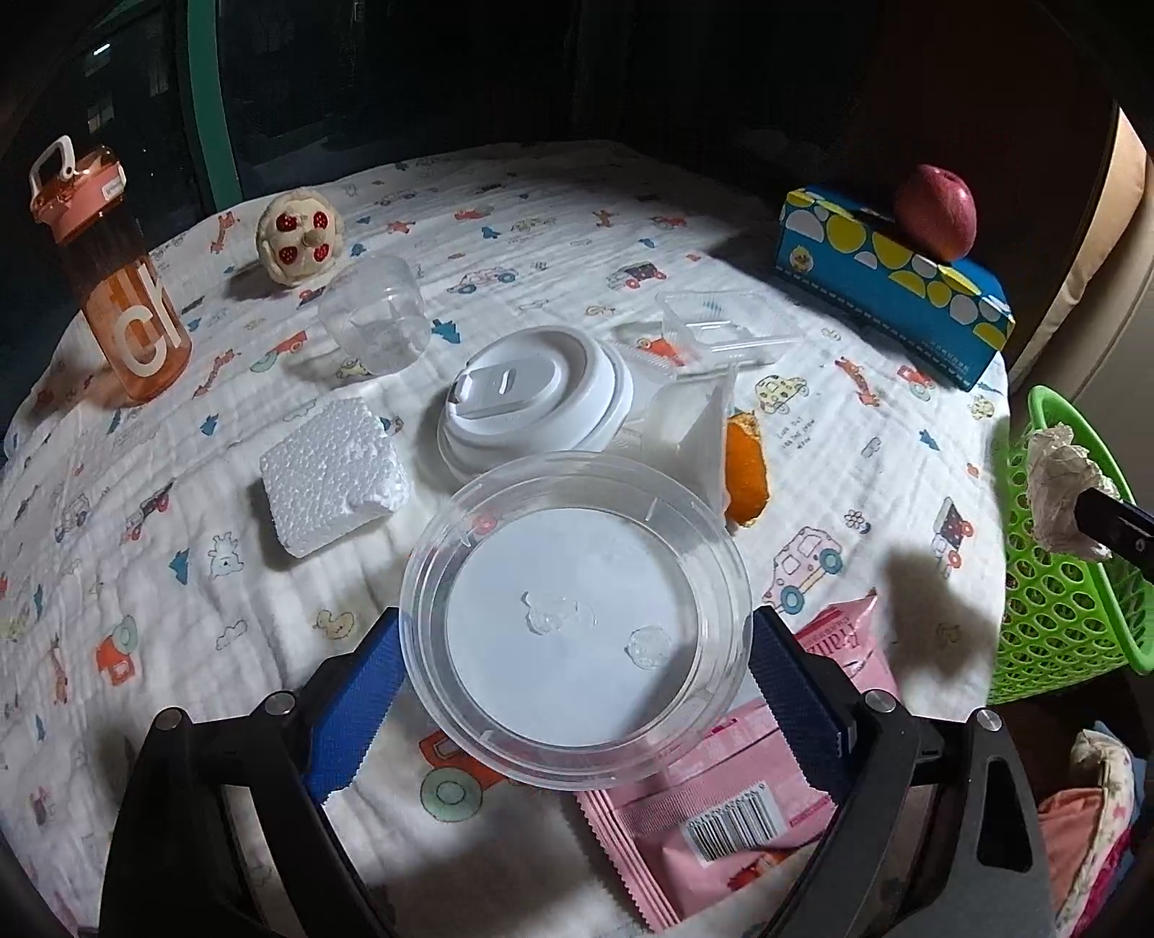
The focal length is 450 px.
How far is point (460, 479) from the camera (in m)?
0.19
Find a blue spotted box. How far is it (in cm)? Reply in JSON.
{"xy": [891, 298], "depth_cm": 27.7}
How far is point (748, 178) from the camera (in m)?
0.53
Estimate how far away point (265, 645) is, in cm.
14.4
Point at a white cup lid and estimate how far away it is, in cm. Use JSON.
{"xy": [547, 389], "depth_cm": 18.2}
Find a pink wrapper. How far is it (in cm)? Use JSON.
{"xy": [699, 828], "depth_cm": 10.6}
